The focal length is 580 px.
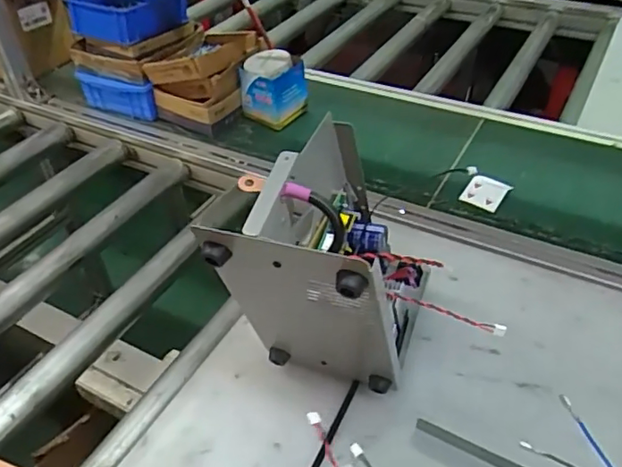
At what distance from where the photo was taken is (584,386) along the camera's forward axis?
643 mm

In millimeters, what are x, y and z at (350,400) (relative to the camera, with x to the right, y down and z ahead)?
(44, 184, 637)

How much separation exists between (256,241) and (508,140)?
0.720 meters

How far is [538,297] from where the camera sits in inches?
29.24

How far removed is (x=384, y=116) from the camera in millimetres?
1112

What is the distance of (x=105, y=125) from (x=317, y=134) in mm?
721

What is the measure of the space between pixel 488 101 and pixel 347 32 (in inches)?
18.93

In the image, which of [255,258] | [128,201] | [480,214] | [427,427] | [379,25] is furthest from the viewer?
[379,25]

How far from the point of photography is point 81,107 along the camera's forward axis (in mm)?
1182

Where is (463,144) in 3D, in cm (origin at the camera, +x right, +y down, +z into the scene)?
(27.7, -16.2, 104.6)

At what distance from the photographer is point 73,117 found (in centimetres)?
116.9

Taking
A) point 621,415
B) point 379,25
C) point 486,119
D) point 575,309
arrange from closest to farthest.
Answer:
point 621,415 < point 575,309 < point 486,119 < point 379,25

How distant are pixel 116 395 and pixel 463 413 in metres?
0.568

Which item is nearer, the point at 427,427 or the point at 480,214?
the point at 427,427

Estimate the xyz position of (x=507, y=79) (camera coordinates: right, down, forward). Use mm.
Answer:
(420, -330, 1234)

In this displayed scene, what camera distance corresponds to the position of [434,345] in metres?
0.693

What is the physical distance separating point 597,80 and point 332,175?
832mm

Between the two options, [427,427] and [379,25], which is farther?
[379,25]

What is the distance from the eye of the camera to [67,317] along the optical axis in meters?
1.053

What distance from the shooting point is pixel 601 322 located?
2.332ft

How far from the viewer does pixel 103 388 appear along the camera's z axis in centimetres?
93.2

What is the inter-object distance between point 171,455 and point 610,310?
0.553 meters

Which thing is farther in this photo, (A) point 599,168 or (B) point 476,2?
(B) point 476,2
